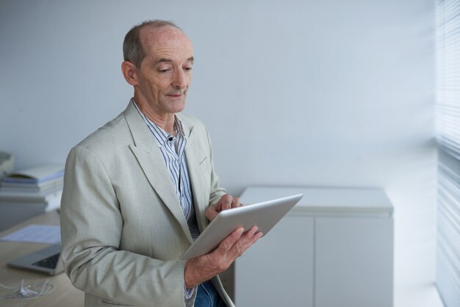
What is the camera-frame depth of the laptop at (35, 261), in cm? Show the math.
Edge pixels: (7, 265), (60, 245)
Actual size across the view: about 25.3 cm
Size in pixels = sqrt((60 - 7)^2 + (265 - 245)^2) = 57 px
Focal length: about 540 px
Distance from the camera = focal length * actual size / size in pixels = 540 * 25.3 / 57 = 239.7 cm
